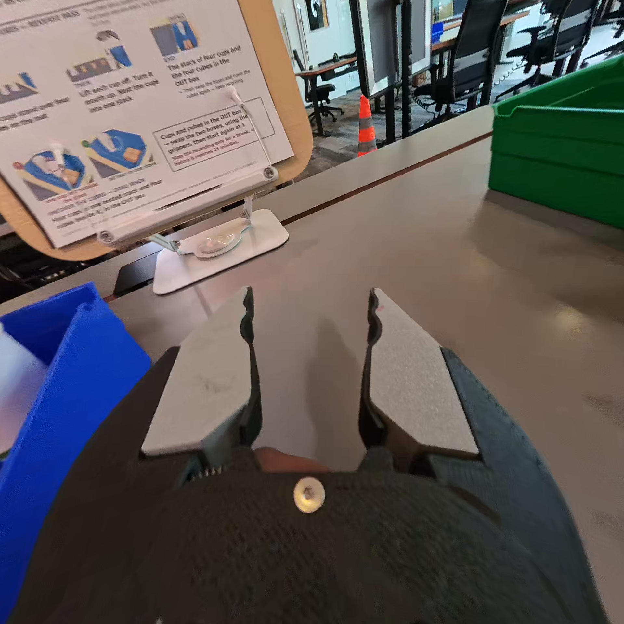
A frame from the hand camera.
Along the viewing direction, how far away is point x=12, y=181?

257 mm

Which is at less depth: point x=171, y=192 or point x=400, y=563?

Point x=400, y=563

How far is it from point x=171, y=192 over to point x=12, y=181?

141 mm

